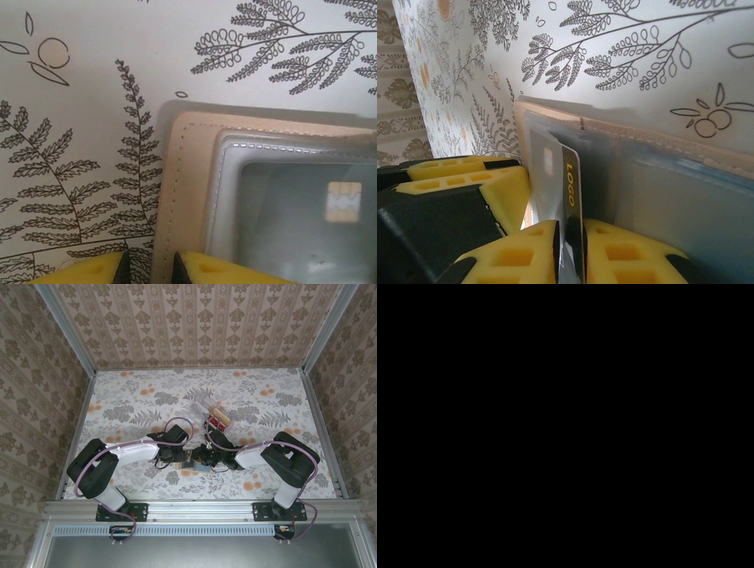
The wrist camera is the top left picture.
Operator: Distance the end effector must still advance to come level with the gold chip at (345, 201)? In centimeters, please. Just the number.
Robot: 1.3
Operator: To have my jaws aim straight at the gold chip at (345, 201), which way in my camera view: up or down?
Robot: up
Operator: left or right of the gripper, the gold chip at (345, 201)?
Robot: right
